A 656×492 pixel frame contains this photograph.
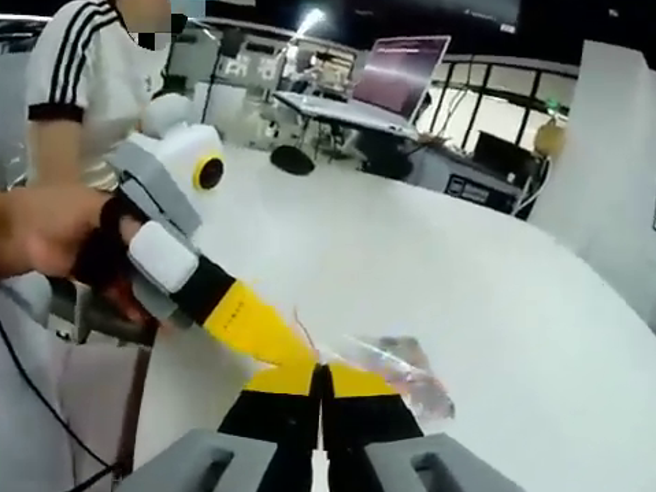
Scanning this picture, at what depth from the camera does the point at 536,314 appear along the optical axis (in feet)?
1.080

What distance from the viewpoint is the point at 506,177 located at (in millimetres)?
2364

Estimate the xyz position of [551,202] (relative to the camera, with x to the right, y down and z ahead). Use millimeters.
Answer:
(2110, -375, 2105)

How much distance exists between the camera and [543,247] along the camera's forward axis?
695mm

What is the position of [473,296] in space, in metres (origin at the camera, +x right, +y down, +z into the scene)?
(0.179, 0.064, 0.322)

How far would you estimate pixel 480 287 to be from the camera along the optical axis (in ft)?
1.147

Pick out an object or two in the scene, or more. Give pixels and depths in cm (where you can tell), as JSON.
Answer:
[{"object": "white striped-sleeve shirt", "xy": [92, 67]}, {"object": "white table", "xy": [516, 300], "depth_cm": 34.9}]

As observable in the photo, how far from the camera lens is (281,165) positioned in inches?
20.53

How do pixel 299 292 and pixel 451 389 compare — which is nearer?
pixel 451 389

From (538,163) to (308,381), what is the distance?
289.1 centimetres

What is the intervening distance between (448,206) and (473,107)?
4335 millimetres

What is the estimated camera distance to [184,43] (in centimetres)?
397.0

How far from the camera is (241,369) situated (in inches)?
6.33

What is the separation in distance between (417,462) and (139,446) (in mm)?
129

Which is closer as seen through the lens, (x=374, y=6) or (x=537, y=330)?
(x=537, y=330)

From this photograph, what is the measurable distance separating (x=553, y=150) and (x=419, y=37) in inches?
87.69

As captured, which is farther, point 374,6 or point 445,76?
point 445,76

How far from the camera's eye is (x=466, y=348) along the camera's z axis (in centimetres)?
23.6
